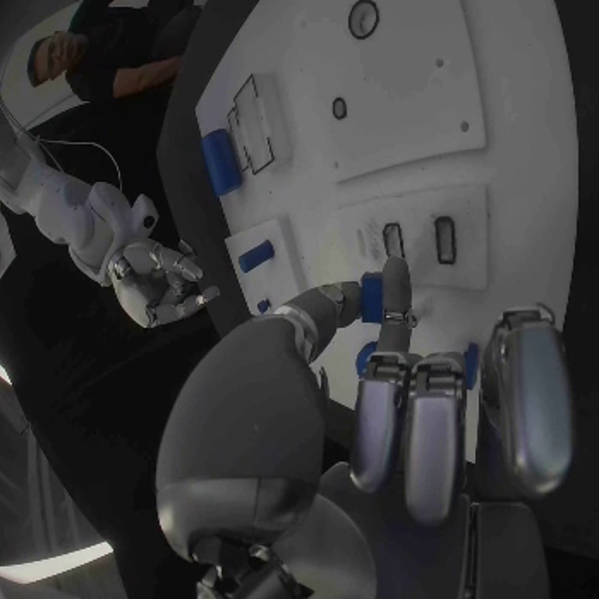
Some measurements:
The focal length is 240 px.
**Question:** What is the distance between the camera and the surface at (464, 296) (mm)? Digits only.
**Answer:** 131

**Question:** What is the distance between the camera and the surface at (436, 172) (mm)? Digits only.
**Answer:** 118

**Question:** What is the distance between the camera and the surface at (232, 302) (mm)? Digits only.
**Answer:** 502

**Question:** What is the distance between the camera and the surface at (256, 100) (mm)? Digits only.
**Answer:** 183

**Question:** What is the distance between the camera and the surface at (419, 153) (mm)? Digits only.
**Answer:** 115

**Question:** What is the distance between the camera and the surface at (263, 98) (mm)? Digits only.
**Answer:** 181

